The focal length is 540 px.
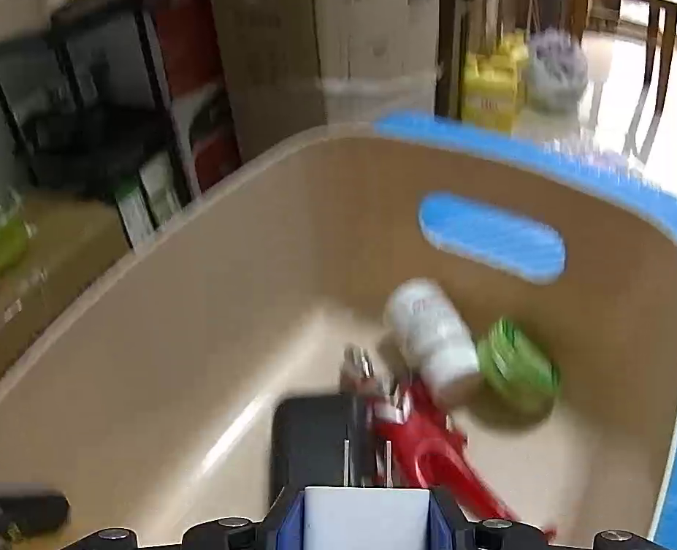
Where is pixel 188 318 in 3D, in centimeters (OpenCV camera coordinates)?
(-7.0, 1.9, 24.7)

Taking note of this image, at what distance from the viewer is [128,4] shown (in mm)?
812

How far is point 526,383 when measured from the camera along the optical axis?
25.6 cm

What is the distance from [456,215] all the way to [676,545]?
0.945 feet

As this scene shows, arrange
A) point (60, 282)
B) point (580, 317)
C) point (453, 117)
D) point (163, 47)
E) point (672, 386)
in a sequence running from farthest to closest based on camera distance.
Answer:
point (453, 117) → point (163, 47) → point (60, 282) → point (580, 317) → point (672, 386)

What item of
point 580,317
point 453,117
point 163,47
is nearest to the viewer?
point 580,317

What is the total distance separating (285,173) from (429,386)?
0.131 meters

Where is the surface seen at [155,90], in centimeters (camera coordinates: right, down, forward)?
(-34.5, -36.0, 95.8)

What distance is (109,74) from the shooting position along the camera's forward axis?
1.018m

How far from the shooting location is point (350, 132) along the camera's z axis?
0.283 meters

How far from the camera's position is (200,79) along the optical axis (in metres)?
1.004

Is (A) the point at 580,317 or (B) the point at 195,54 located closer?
(A) the point at 580,317

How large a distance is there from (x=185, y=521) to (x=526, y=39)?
1778 mm

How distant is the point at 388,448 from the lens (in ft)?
0.795

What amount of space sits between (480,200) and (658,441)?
0.509ft

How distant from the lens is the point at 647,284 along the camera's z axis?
21.7 centimetres

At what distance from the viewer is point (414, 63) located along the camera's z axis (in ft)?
3.509

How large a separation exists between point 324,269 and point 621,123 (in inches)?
64.43

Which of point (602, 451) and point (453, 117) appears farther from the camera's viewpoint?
point (453, 117)

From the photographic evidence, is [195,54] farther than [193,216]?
Yes

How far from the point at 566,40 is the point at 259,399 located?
1698 mm

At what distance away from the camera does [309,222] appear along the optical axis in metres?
0.301

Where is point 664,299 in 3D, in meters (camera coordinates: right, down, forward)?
(0.137, 0.005, 0.201)
